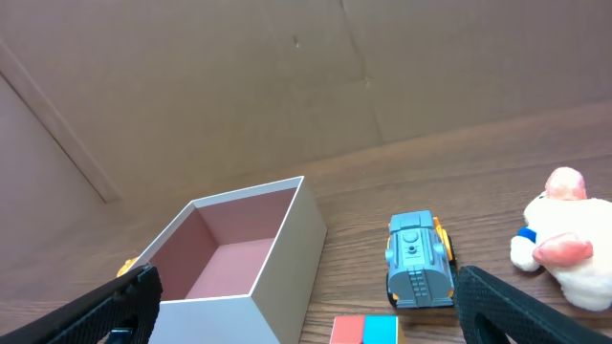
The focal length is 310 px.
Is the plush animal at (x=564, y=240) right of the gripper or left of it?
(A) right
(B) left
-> A
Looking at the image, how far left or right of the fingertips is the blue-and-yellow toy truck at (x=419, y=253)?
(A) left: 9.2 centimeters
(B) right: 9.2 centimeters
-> B
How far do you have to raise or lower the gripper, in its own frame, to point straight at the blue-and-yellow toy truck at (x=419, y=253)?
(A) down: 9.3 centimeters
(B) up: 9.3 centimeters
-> A
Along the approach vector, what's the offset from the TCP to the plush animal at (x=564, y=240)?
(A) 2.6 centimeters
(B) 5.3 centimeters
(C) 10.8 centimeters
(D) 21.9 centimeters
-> C
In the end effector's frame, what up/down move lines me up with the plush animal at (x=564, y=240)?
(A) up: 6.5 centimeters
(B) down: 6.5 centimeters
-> B
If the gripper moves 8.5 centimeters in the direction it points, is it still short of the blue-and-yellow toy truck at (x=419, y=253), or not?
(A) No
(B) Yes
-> B
